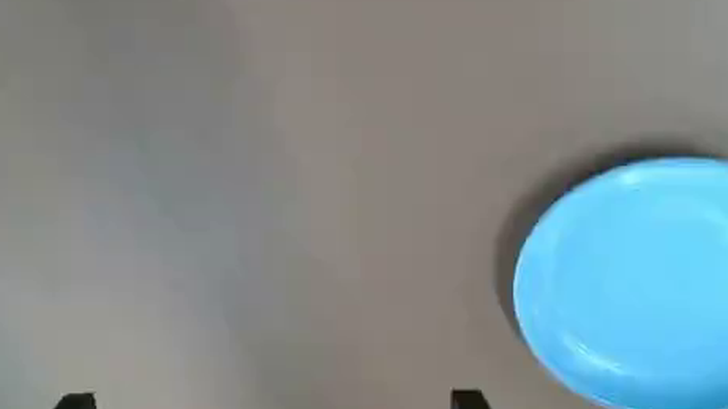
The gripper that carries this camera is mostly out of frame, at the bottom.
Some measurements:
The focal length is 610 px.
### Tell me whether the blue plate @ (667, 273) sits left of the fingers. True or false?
false

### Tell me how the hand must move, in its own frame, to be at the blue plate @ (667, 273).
right: 0.254 m, down: 0.041 m, forward: 0.265 m

